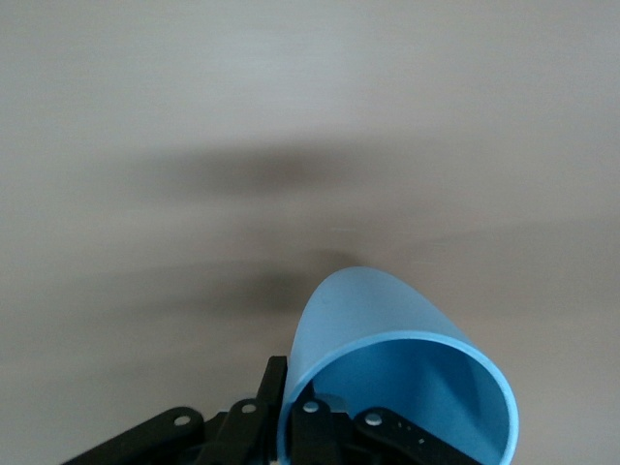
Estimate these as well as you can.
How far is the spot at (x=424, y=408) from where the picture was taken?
16.7 cm
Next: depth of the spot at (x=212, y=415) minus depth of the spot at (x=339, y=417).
12.5 cm
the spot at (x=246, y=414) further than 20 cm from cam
nope
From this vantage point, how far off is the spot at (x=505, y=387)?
11.9 cm
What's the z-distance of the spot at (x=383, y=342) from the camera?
20.9 cm
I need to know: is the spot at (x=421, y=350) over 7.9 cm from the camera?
yep
